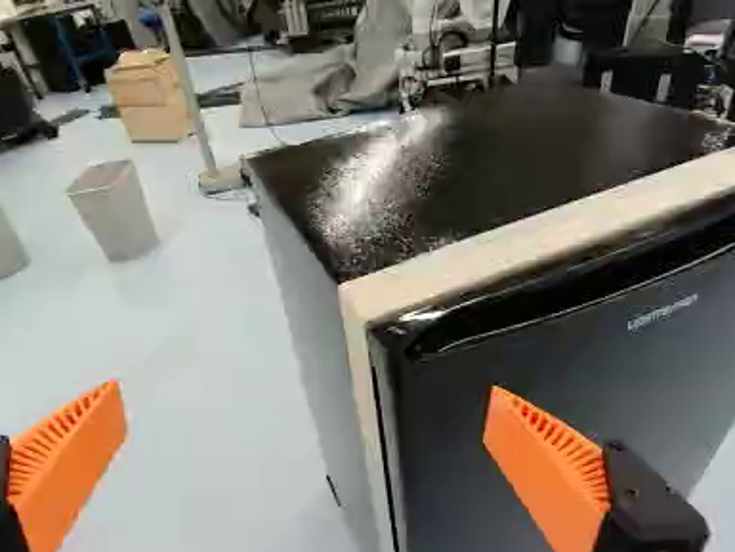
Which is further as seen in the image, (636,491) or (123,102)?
(123,102)

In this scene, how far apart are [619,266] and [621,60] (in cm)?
152.6

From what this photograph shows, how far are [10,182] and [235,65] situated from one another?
310.3 centimetres

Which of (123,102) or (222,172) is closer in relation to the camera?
(222,172)

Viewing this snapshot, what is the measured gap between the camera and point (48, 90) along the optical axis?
5814 millimetres

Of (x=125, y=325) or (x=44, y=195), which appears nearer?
(x=125, y=325)

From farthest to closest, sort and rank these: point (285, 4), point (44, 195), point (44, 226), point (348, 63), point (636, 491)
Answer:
point (285, 4) > point (348, 63) > point (44, 195) > point (44, 226) > point (636, 491)

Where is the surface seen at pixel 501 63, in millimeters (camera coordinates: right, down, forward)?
(640, -1033, 2372)

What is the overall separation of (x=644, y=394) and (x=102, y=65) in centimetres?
732.5

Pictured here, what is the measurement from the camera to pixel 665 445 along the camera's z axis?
1.836 feet

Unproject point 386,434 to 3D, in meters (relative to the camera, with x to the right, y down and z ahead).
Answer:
(0.014, 0.130, 0.371)

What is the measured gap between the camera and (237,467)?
1074 mm

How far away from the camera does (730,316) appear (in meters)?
0.450

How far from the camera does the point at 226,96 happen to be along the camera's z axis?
172.97 inches

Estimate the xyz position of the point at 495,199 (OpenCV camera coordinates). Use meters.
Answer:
(0.115, -0.069, 0.440)

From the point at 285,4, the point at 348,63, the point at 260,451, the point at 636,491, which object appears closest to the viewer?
the point at 636,491

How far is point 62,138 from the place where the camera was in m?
4.086

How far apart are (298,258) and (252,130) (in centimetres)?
322.7

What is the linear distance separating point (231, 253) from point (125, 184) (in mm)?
531

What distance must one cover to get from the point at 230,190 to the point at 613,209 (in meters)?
2.327

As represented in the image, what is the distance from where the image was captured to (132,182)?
1.874 metres

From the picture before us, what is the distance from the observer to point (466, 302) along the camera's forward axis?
1.075 ft

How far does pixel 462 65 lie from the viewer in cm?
233.2
